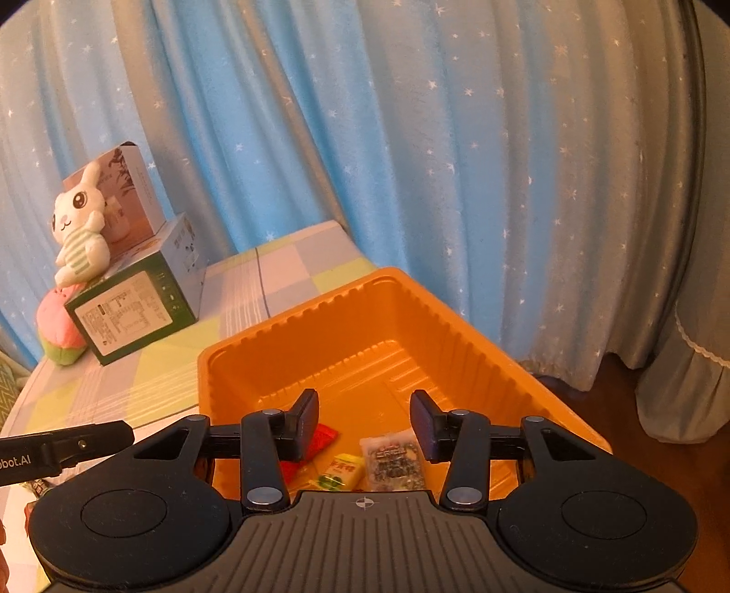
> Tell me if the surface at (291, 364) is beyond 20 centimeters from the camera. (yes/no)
yes
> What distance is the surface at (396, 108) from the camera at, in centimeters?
61.6 centimeters
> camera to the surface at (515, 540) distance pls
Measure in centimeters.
4.1 centimeters
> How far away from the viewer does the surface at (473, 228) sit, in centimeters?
78.2 centimeters
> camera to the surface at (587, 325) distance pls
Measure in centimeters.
90.9 centimeters
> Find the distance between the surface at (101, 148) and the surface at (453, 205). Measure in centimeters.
85.1 centimeters
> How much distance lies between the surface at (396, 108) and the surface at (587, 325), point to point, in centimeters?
83.6 centimeters
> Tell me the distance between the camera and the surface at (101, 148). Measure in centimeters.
57.3 centimeters
